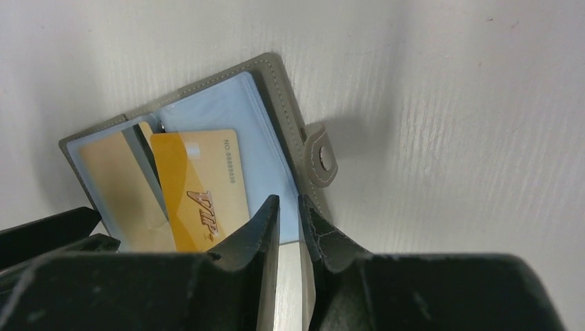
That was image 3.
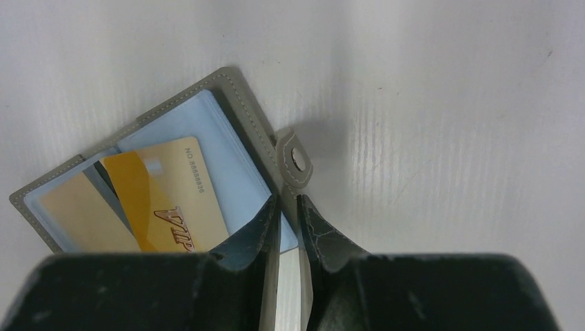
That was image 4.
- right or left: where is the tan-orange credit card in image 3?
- left
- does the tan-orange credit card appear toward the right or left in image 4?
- left
